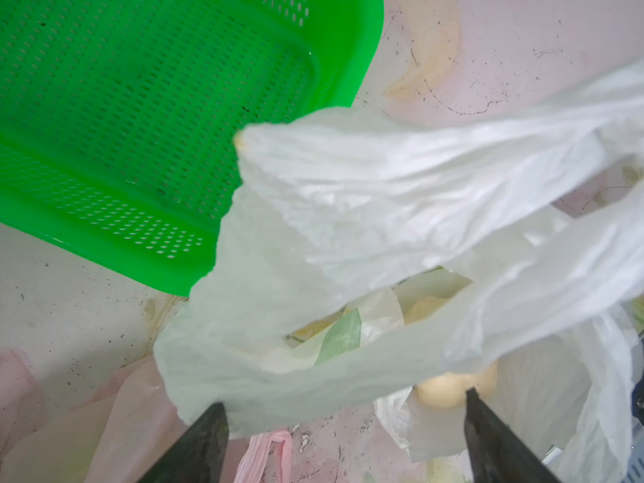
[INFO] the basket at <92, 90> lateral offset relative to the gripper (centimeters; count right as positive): -22.3
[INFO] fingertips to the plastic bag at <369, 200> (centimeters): 6.8
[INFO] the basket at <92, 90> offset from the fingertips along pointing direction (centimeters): 23.4
